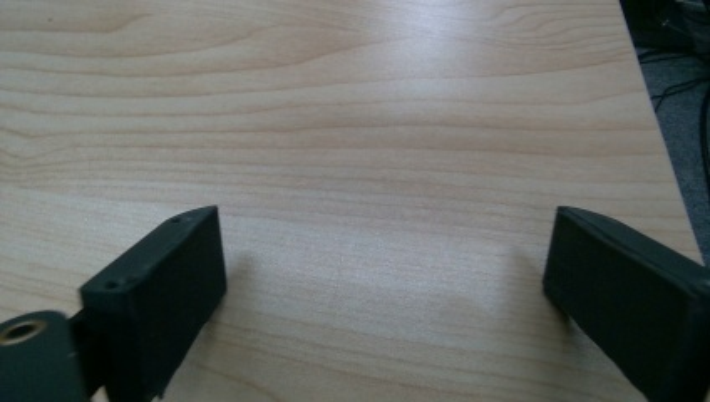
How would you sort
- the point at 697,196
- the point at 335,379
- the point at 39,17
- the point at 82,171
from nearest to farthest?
the point at 335,379 → the point at 82,171 → the point at 39,17 → the point at 697,196

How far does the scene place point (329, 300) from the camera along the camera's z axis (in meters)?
0.099

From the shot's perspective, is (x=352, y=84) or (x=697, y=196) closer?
(x=352, y=84)

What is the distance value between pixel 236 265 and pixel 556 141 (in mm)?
112

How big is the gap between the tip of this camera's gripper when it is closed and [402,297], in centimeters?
2.4

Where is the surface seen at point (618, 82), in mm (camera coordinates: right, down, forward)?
(100, -45, 137)

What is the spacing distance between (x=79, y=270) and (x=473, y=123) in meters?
0.131

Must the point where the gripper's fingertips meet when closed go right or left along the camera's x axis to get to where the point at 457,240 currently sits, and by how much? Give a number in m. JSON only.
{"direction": "right", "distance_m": 0.022}

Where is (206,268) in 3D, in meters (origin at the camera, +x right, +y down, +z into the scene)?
(-0.032, 0.015, 0.078)

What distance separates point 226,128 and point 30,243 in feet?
0.219

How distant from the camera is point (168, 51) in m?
0.144

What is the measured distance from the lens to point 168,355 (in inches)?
2.56

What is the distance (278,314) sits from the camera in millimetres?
98

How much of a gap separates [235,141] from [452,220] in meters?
0.076

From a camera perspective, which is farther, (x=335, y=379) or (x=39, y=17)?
(x=39, y=17)

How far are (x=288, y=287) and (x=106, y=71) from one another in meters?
0.114

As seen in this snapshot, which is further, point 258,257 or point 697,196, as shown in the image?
point 697,196

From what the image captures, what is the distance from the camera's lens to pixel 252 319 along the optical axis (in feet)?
0.318

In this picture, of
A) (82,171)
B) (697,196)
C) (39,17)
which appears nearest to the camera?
(82,171)

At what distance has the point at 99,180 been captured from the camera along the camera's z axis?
117 mm

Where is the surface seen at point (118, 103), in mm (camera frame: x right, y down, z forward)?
(-86, -36, 132)

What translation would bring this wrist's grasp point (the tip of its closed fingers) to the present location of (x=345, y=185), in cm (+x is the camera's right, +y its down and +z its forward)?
(-1.2, -1.1, 0.4)

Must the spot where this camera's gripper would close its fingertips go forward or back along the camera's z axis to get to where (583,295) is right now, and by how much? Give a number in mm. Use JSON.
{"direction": "back", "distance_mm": 37}

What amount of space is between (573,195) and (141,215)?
0.135m

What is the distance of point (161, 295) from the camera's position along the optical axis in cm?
6.3

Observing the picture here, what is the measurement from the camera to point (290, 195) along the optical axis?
114mm

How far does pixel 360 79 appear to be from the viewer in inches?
5.41
